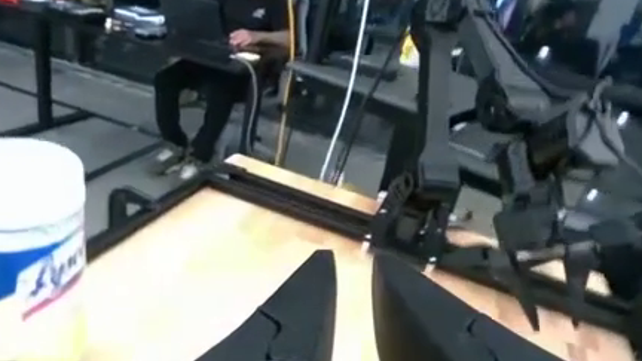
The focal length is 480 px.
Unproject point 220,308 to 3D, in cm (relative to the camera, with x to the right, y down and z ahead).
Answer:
(-12.6, 16.0, 59.4)

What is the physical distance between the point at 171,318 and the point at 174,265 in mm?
107

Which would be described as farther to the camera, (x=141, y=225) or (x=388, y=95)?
(x=388, y=95)

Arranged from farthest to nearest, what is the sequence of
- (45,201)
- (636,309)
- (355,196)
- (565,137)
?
(355,196)
(636,309)
(565,137)
(45,201)

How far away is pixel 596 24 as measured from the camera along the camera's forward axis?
3247 millimetres

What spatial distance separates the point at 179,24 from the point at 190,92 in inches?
24.41

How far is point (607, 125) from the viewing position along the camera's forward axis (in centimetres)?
50.8

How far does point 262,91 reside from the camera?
2406mm

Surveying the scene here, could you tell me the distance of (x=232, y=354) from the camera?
6.1cm

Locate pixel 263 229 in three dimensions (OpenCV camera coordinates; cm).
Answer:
(-9.4, 8.0, 78.4)

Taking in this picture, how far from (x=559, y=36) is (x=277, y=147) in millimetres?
2114

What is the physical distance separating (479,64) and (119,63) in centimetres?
383.7

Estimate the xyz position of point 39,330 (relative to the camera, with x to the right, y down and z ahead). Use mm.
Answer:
(-243, 130, 403)

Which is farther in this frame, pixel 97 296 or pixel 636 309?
pixel 636 309

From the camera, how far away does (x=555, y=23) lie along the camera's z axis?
10.878 ft

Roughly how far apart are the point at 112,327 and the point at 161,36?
6.738 feet

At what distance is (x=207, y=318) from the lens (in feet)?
1.878

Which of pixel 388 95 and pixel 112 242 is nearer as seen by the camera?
pixel 112 242

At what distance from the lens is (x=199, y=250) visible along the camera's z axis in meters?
0.692

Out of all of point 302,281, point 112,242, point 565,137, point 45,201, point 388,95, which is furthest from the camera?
point 388,95

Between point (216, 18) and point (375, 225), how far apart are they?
182.3 centimetres

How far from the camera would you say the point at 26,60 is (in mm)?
3820

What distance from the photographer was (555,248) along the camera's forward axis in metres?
0.531
